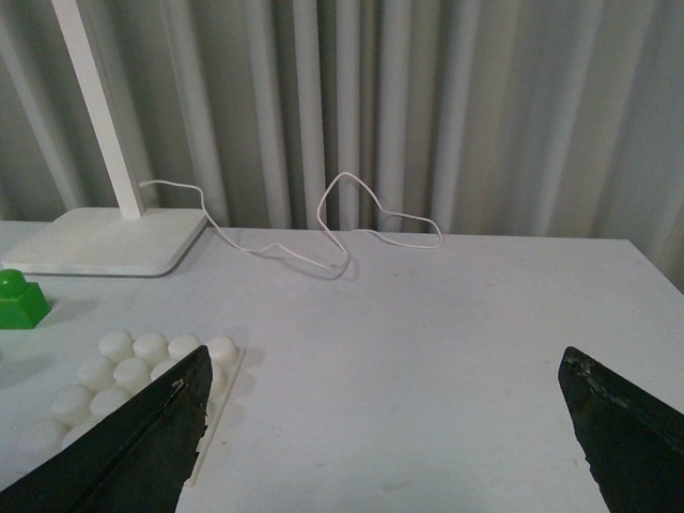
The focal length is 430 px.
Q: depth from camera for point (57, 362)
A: 0.382 metres
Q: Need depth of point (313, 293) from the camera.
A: 0.470 metres
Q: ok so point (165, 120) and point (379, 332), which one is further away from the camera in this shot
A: Point (165, 120)
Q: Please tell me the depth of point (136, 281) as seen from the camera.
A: 0.493 metres
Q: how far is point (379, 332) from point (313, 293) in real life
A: 0.095 metres
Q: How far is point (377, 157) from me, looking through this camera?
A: 0.568 metres
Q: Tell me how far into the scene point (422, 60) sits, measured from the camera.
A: 0.520 metres
